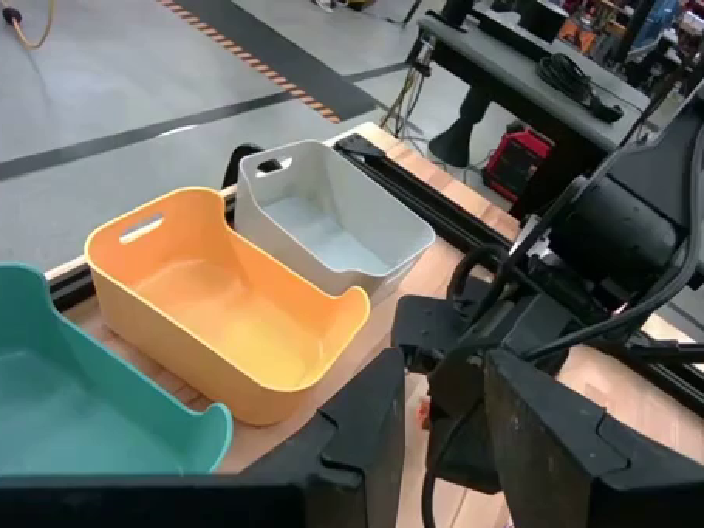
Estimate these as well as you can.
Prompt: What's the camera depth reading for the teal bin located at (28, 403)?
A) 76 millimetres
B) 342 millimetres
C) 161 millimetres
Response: B)

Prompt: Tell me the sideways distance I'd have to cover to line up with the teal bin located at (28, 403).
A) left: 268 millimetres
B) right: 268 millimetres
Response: A)

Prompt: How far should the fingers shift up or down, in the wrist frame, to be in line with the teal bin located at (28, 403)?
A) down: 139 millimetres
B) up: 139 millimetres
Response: A)

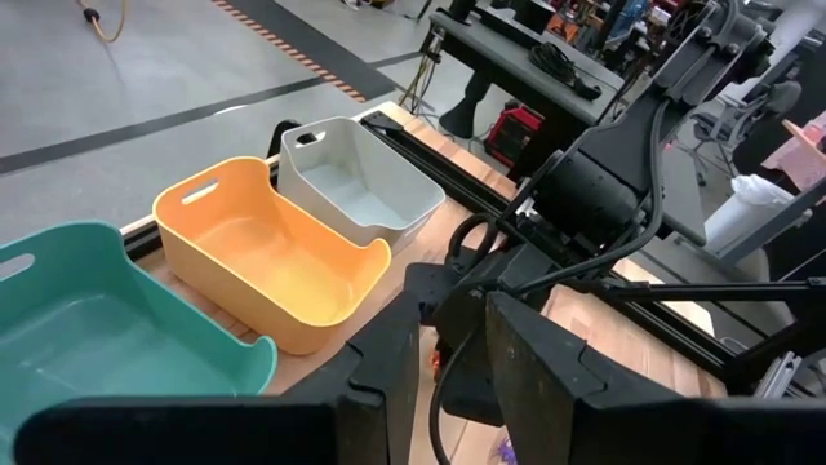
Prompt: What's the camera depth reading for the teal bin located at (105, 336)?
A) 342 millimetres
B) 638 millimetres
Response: A)

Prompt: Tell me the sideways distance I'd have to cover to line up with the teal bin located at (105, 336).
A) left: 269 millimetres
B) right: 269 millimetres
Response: A)

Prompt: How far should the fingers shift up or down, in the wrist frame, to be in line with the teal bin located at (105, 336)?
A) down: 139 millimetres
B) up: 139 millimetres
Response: A)

